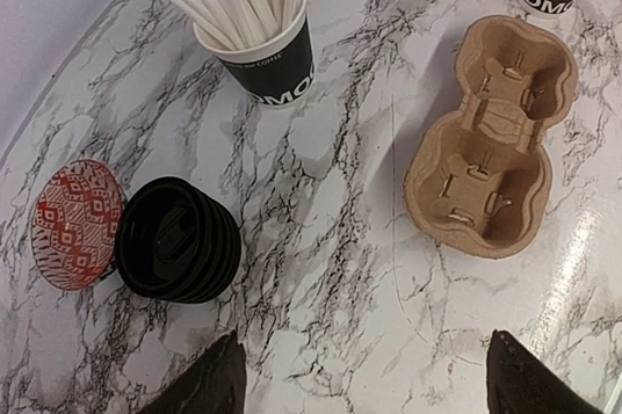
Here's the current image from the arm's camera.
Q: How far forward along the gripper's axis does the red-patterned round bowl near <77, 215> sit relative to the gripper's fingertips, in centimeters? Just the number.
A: 19.7
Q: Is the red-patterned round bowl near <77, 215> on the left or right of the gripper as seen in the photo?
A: left
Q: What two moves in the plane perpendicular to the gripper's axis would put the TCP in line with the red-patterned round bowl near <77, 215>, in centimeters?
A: 28.2 to the left and 9.9 down
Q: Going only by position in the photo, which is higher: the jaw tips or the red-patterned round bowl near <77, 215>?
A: the red-patterned round bowl near <77, 215>
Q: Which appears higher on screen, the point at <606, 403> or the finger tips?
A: the finger tips
